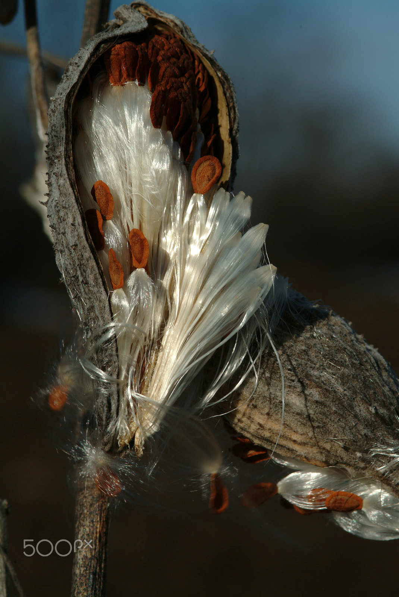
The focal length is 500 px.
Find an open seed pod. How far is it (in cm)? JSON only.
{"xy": [89, 143], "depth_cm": 10.0}
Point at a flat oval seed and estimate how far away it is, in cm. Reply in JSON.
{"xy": [115, 270], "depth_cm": 9.3}
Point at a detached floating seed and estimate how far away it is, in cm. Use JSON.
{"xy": [217, 495], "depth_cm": 11.1}
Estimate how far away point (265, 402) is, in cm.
9.7
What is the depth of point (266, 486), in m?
0.111
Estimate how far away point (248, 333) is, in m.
0.100
